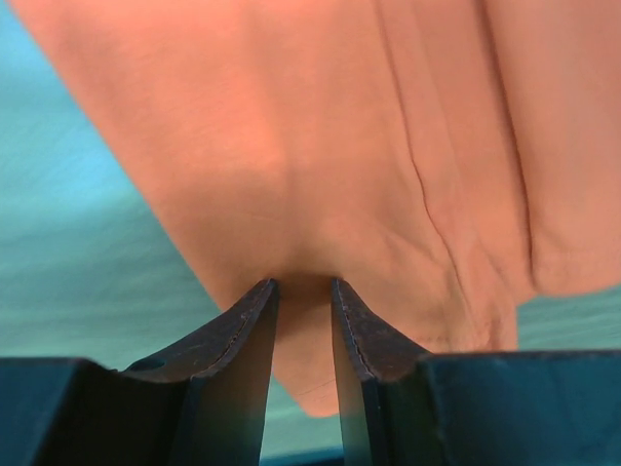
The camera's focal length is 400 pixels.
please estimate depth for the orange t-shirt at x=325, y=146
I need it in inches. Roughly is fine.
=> Around 5 inches.
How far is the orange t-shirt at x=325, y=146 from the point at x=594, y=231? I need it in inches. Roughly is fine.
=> Around 4 inches.
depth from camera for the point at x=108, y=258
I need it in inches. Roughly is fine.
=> Around 5 inches.
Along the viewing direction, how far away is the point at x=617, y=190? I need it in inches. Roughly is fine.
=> Around 6 inches.
